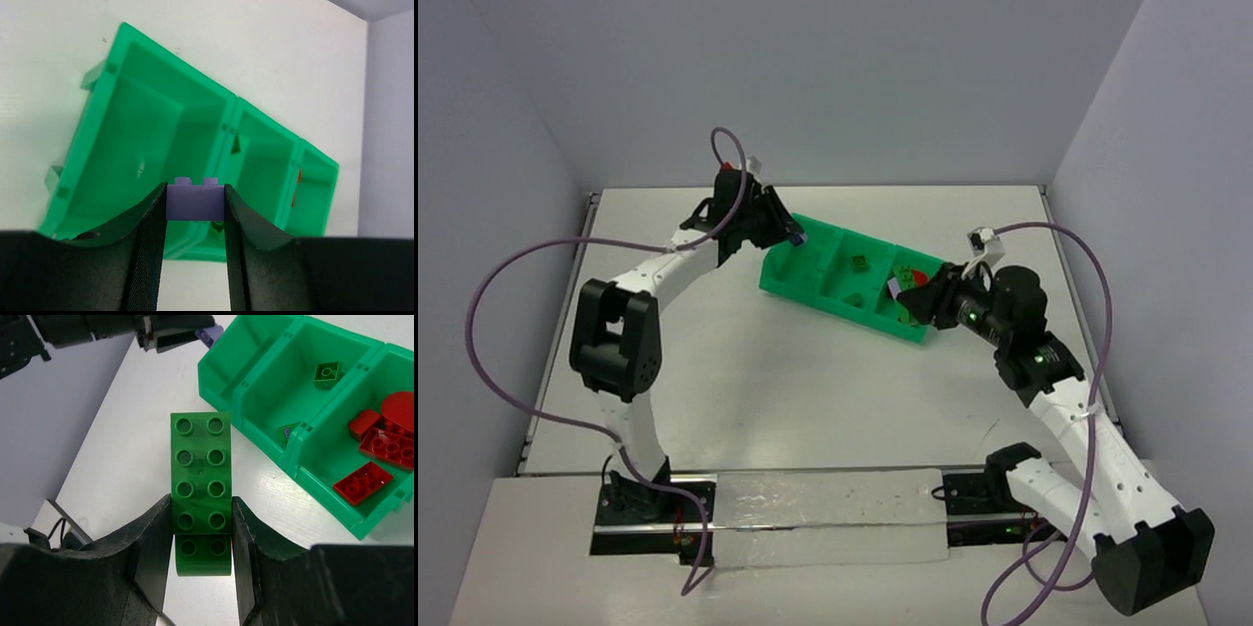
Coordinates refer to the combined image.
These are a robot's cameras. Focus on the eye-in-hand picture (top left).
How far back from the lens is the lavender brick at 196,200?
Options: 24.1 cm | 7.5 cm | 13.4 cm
13.4 cm
